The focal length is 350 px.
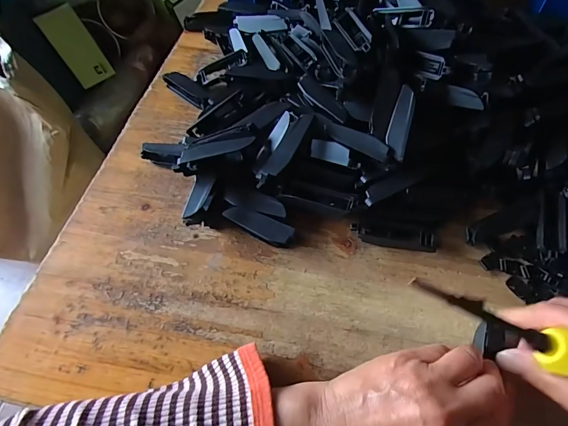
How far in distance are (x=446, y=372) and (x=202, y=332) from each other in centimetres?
18.3

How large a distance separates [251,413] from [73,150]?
0.894 meters

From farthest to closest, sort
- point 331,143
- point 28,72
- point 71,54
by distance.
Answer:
point 71,54, point 28,72, point 331,143

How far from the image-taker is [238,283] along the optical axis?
0.999ft

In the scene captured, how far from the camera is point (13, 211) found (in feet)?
3.032

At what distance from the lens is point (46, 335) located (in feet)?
0.974

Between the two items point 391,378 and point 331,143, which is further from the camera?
point 331,143

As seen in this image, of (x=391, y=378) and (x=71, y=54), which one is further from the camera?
(x=71, y=54)

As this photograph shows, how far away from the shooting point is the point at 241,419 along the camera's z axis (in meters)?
0.211

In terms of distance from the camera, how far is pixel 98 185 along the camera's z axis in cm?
37.0

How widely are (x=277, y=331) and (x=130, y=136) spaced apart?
26.4 centimetres

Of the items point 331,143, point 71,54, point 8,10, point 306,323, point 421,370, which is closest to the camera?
point 421,370

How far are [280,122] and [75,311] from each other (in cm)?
23.5

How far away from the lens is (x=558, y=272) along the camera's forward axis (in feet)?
0.890

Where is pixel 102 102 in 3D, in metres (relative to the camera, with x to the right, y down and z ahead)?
(-0.551, -0.339, 1.138)

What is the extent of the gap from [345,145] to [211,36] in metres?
0.270

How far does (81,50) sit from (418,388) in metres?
1.188

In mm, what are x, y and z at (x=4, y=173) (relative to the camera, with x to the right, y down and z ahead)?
(-624, -89, 854)

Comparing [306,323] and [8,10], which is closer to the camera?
[306,323]

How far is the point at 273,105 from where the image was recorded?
0.335 metres

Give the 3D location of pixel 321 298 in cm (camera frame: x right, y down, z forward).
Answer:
(3.3, 7.1, 29.3)

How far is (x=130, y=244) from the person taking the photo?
334 millimetres

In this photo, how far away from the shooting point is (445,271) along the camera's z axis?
29.5 centimetres
